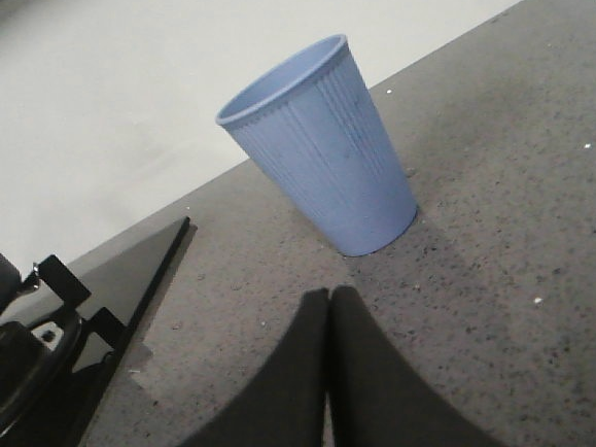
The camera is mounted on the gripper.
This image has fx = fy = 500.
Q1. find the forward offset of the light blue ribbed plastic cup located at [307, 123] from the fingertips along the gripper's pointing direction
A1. 13.6 cm

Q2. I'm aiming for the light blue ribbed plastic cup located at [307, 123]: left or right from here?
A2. left

